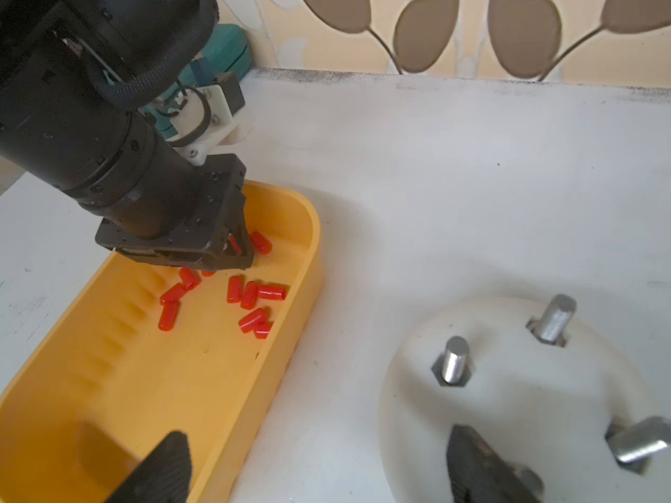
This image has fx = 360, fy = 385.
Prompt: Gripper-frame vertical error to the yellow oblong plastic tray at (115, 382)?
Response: The gripper should go 14.2 cm down.

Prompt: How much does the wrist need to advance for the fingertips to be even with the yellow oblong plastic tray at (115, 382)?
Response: I'd say 15.9 cm.

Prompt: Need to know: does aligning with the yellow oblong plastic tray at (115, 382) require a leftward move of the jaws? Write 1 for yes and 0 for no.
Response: 1

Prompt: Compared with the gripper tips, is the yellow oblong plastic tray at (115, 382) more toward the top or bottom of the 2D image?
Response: The yellow oblong plastic tray at (115, 382) is closer to the top edge than the gripper tips.

